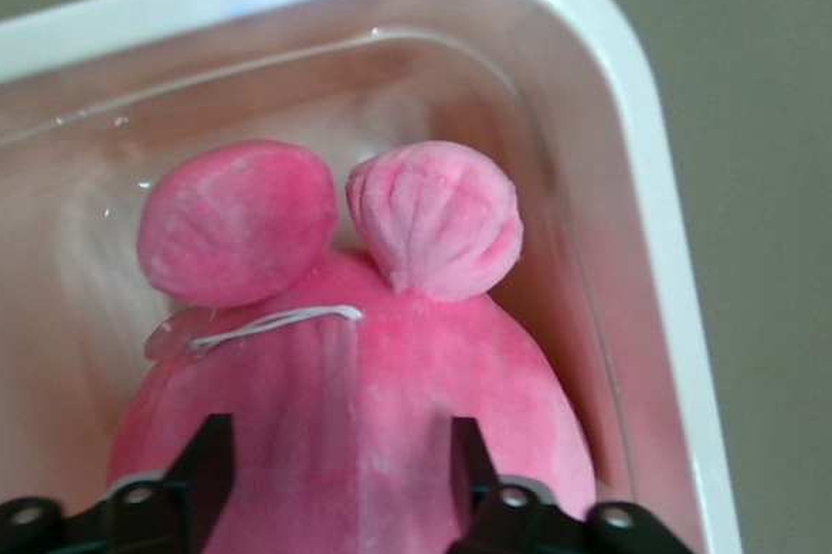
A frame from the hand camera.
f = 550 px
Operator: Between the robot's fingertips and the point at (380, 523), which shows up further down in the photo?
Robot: the point at (380, 523)
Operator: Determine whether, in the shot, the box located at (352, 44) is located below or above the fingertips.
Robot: above
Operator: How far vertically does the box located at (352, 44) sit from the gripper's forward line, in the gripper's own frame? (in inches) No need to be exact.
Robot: 5 inches up
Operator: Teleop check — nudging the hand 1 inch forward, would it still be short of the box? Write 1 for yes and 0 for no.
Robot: 1
